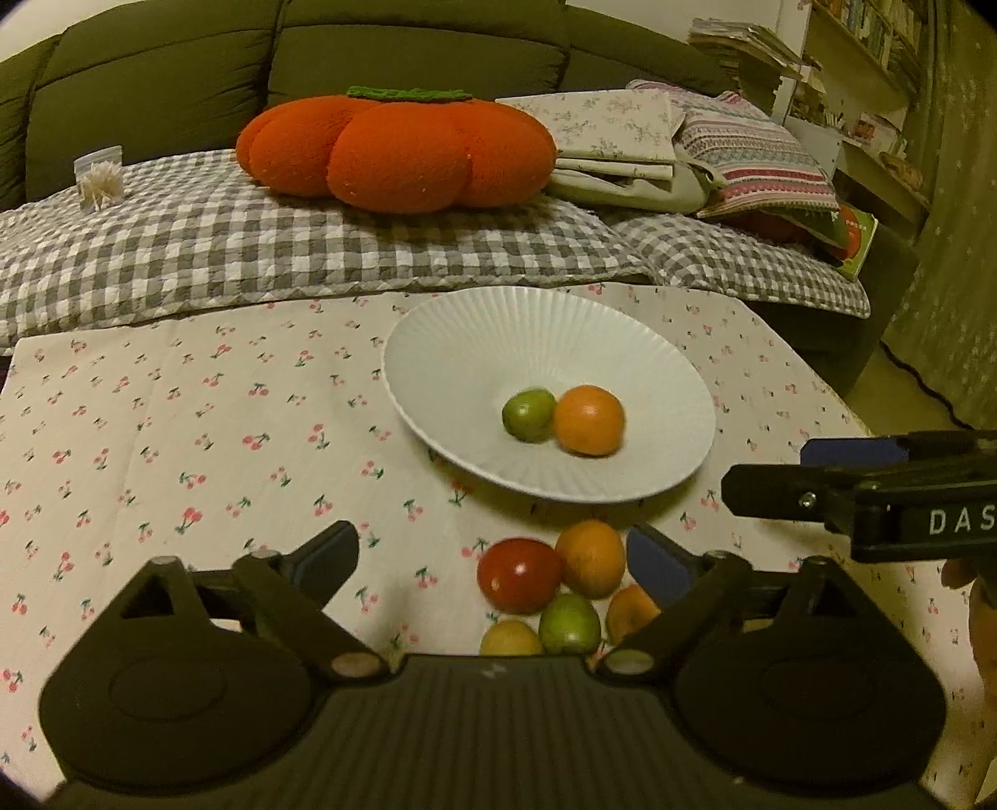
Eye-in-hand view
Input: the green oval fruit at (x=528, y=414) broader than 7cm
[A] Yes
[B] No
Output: [B] No
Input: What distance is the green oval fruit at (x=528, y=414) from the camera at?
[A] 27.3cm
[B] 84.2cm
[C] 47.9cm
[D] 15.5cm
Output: [A] 27.3cm
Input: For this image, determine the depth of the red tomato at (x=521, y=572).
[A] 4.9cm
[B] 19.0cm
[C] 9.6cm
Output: [B] 19.0cm
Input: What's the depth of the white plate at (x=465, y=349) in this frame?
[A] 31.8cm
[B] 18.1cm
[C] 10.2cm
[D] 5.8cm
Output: [A] 31.8cm
